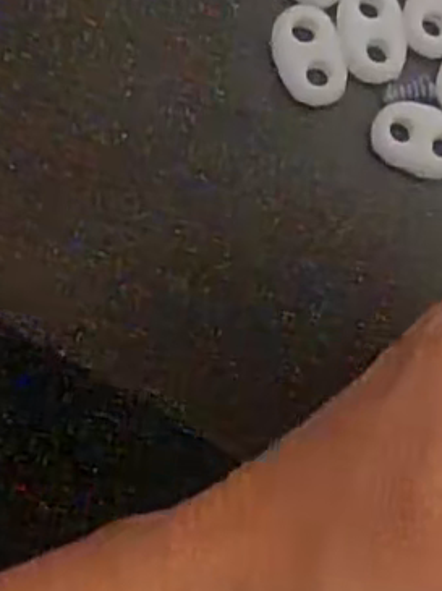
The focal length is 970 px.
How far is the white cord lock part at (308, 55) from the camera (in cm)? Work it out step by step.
Edge pixels: (308, 5), (308, 106)
Actual size ≈ 2.2 cm
Size in the image = 106 - 5 = 101 px
Distance from the camera = focal length × actual size / size in the image = 970 × 2.2 / 101 = 21.1 cm
